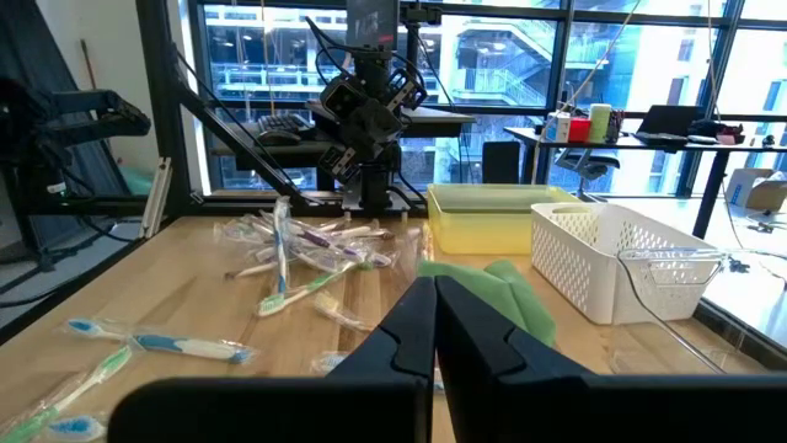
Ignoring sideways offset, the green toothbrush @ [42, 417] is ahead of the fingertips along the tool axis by 5.0 in.
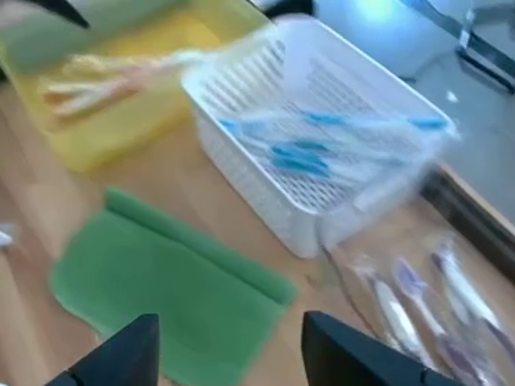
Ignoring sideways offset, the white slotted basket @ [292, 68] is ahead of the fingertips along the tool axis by 15.5 in.
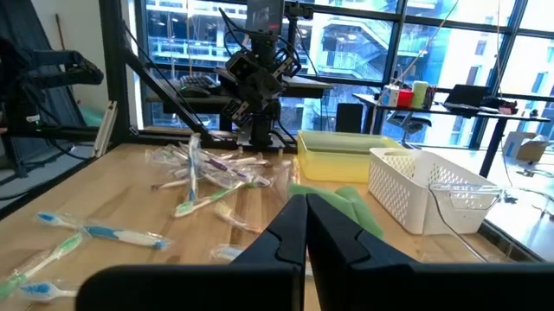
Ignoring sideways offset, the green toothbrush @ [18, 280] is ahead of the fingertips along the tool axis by 5.1 in.
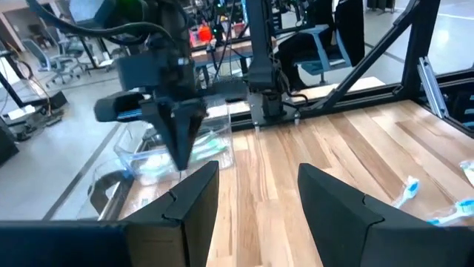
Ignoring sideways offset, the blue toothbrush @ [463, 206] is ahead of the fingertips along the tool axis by 7.7 in.
